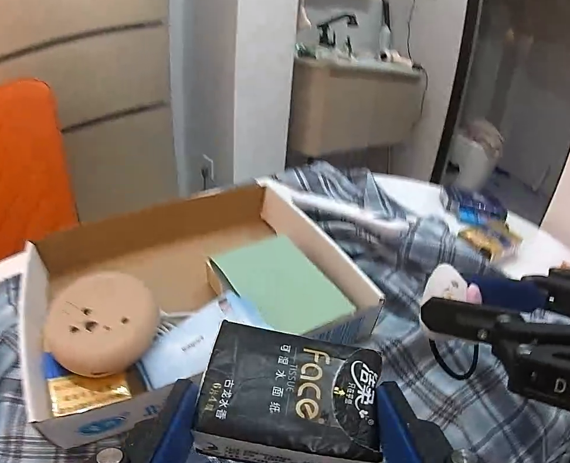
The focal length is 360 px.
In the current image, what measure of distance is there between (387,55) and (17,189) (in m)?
1.828

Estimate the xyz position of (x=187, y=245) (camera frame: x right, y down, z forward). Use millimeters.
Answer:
(-92, 12, 333)

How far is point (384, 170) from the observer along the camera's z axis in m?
2.215

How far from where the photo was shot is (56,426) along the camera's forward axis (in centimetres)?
14.4

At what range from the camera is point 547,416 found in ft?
0.590

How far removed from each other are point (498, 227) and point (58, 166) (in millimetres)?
594

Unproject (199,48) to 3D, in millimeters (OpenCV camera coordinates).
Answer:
(-323, -728, 1254)

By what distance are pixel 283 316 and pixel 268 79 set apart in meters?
1.139

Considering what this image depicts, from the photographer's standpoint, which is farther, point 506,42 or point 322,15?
point 506,42

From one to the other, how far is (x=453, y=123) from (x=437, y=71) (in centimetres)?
30.6

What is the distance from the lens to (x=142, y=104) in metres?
0.908

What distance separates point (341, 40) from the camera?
5.690 feet

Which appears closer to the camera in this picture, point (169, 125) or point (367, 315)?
point (367, 315)

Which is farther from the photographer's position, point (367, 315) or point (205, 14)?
point (205, 14)

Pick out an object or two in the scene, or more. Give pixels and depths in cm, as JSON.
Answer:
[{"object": "open cardboard box", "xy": [97, 249], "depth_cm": 29.9}, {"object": "black tissue pack", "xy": [294, 404], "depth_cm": 9.9}, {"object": "tan round plush", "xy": [101, 323], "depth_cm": 20.2}]

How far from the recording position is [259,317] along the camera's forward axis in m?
0.221

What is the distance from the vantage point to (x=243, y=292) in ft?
0.798

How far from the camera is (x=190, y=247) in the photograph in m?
0.330
